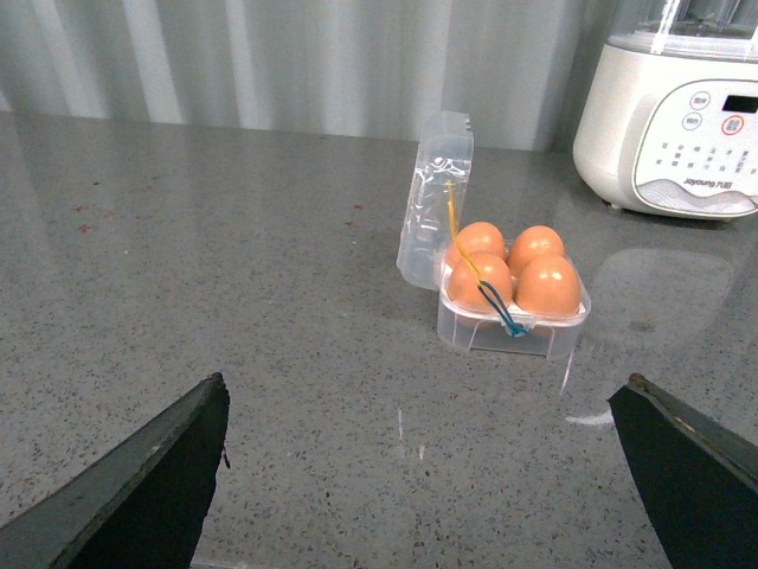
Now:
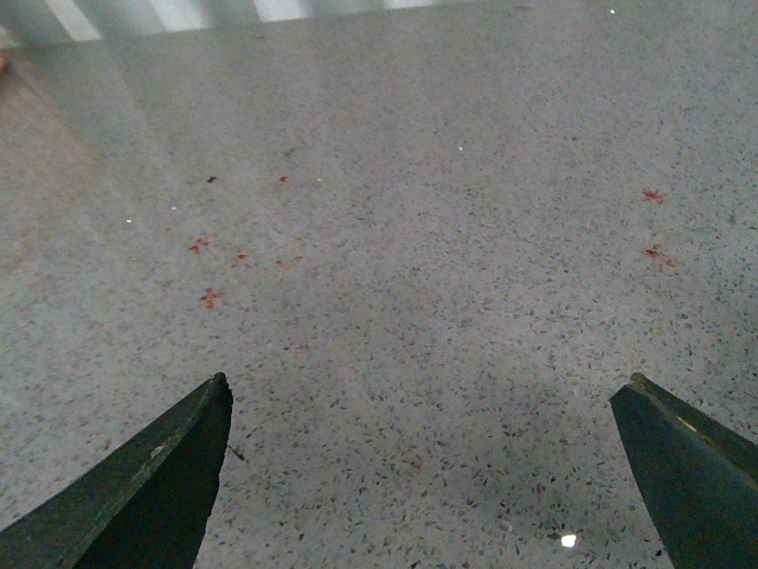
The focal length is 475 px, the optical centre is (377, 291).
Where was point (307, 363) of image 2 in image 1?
[146, 251]
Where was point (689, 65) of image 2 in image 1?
[399, 168]
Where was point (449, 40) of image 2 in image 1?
[275, 145]
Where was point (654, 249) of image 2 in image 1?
[351, 223]
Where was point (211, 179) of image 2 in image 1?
[96, 183]
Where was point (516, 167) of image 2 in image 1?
[294, 193]
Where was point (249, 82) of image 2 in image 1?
[134, 146]
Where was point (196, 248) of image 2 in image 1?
[78, 209]
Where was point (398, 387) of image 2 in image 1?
[198, 259]
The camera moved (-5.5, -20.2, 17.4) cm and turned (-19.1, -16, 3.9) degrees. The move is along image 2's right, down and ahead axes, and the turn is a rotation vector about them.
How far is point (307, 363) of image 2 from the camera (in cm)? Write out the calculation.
In image 1: (146, 251)
Lens distortion: small
Without the rotation = (146, 251) rotated by (19.1, 16, -3.9) degrees = (276, 103)
Disparity in y = 103 - 363 = -260 px
Pixels from centre = 103 - 291 = -188 px
Depth = (focal length * move down - pixels from centre * move ahead) / disparity = (475 * (-20.2) - (-188) * 17.4) / (-260) = (-9595 - (-3271.2)) / (-260) = -6323.8 / (-260) = 24.3 cm
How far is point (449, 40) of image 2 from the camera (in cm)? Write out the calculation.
In image 1: (275, 145)
Lens distortion: small
Without the rotation = (275, 145) rotated by (19.1, 16, -3.9) degrees = (387, -46)
Disparity in y = -46 - 40 = -86 px
Pixels from centre = -46 - 291 = -337 px
Depth = (focal length * move down - pixels from centre * move ahead) / disparity = (475 * (-20.2) - (-337) * 17.4) / (-86) = (-9595 - (-5863.8)) / (-86) = -3731.2 / (-86) = 43.4 cm
